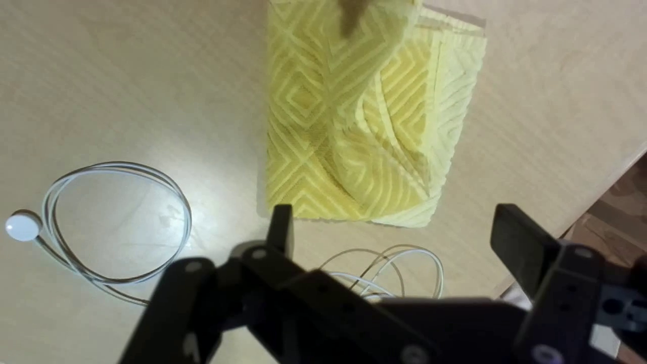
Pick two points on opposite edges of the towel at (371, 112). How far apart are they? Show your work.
Real size ≈ 19.0 cm
Endpoints: (269, 111), (465, 114)
Size in pixels = sqrt((465 - 269)^2 + (114 - 111)^2) = 196 px
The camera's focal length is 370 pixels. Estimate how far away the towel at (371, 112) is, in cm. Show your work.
Distance from the camera = focal length * real size / size in pixels = 370 * 19.0 / 196 = 35.9 cm
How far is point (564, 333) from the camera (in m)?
0.075
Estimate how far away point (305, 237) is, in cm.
40.5
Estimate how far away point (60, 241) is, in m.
0.367
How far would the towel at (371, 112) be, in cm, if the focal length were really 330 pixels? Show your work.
Distance from the camera = focal length * real size / size in pixels = 330 * 19.0 / 196 = 32.0 cm
